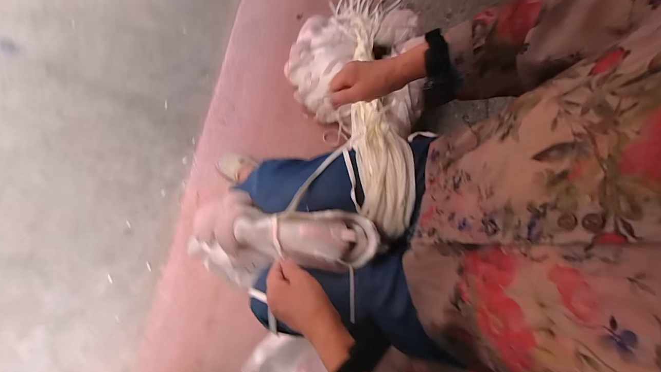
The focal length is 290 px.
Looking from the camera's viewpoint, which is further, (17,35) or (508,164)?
(17,35)

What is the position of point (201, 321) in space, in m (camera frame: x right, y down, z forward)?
(-0.390, 0.410, 0.888)

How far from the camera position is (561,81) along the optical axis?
21.7cm

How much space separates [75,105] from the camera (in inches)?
40.10

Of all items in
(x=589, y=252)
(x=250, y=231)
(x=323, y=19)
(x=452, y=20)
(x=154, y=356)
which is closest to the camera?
(x=589, y=252)

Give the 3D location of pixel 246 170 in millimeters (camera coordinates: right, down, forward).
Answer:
(-237, -45, 830)

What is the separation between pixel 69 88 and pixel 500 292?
1.388 metres

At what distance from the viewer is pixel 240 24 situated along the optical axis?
3.363 feet

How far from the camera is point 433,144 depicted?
40.9 cm

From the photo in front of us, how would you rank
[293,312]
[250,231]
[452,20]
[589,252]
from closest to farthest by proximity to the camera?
[589,252] < [293,312] < [250,231] < [452,20]

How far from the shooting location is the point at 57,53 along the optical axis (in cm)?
105.5

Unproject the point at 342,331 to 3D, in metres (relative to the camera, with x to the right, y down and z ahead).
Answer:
(0.013, 0.156, 0.315)

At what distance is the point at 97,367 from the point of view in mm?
845

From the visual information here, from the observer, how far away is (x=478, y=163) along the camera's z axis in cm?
25.9

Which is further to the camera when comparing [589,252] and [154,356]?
[154,356]

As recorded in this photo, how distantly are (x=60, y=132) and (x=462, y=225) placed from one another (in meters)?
1.303

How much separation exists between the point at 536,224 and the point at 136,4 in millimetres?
1511

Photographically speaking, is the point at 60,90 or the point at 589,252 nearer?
the point at 589,252

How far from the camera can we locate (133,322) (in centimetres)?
85.6

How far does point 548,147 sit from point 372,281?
0.992 ft

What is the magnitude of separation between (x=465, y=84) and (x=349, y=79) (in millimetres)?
153

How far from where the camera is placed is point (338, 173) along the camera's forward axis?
1.551 feet

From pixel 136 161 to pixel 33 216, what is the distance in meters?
0.386
